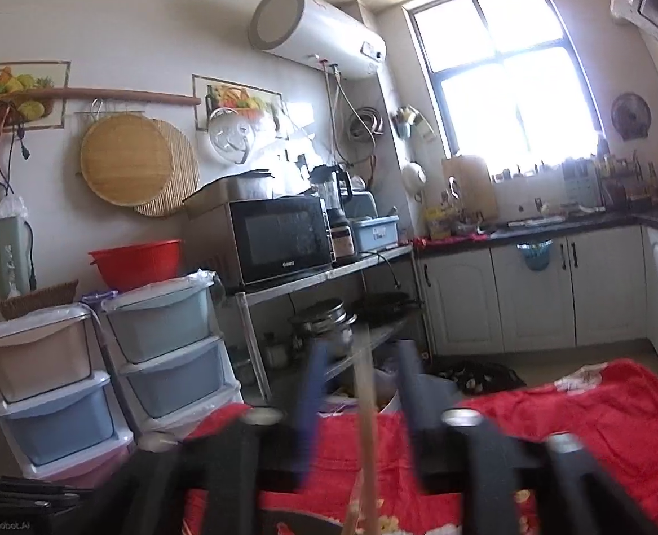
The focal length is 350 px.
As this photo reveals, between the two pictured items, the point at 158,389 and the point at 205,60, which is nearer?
the point at 158,389

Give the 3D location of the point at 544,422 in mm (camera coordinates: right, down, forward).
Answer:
(279, 207, 359)

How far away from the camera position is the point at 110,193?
98.5 centimetres

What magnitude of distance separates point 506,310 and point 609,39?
1.971 m

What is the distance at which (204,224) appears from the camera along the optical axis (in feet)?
3.650

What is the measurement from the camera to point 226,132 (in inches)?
55.56

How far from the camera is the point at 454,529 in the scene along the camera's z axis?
0.253 m

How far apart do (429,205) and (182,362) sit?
194.0cm

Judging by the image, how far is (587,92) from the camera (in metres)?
1.562

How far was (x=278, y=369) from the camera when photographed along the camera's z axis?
4.187 feet

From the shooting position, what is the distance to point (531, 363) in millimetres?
1599

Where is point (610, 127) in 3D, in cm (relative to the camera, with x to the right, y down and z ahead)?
(171.0, -87.7, 147.4)

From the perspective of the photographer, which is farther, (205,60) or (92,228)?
(205,60)

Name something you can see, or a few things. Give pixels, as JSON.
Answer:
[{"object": "long wooden chopstick", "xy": [366, 459]}]

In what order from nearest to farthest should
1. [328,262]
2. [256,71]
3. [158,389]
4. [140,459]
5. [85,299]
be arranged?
[140,459] < [85,299] < [158,389] < [328,262] < [256,71]

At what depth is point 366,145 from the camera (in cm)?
213.5

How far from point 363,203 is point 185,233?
1011mm

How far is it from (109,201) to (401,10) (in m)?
2.543
